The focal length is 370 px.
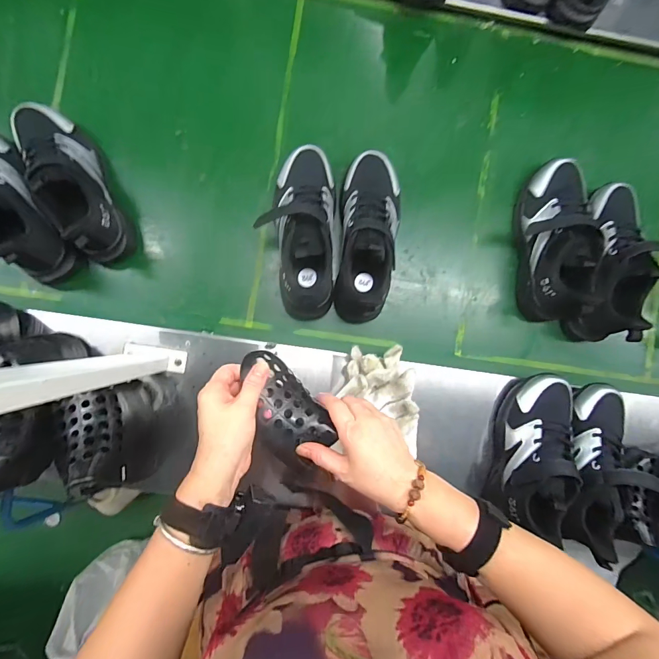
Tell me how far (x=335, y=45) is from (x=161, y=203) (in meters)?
0.366

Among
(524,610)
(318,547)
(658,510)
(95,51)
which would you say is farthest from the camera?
(658,510)

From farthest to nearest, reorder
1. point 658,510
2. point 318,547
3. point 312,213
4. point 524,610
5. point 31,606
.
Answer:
point 31,606, point 658,510, point 312,213, point 318,547, point 524,610

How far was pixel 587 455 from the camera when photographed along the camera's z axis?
52.1 cm

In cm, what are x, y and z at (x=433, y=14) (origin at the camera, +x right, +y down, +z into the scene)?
(16.7, -50.5, 59.6)

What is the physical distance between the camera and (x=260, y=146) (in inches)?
22.98

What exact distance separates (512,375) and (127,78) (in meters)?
0.745

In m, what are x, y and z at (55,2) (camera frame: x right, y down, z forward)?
(-0.402, -0.479, 0.546)

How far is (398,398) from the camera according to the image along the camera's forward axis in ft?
1.692

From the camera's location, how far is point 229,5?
572mm

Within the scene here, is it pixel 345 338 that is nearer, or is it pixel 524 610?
pixel 524 610

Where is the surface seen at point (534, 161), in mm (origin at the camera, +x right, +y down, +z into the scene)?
(334, -274, 606)

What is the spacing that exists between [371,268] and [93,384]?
0.379 meters

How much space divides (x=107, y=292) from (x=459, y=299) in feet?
1.804

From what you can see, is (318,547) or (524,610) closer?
(524,610)

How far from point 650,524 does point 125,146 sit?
94.0cm

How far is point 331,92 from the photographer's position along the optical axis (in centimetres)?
58.4

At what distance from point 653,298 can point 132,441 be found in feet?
2.694

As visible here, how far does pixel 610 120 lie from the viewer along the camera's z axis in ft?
2.016

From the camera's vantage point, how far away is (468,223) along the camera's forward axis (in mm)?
608

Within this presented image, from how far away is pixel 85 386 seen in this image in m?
0.338

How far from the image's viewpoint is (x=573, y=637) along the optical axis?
285 millimetres

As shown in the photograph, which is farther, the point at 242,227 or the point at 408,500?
the point at 242,227
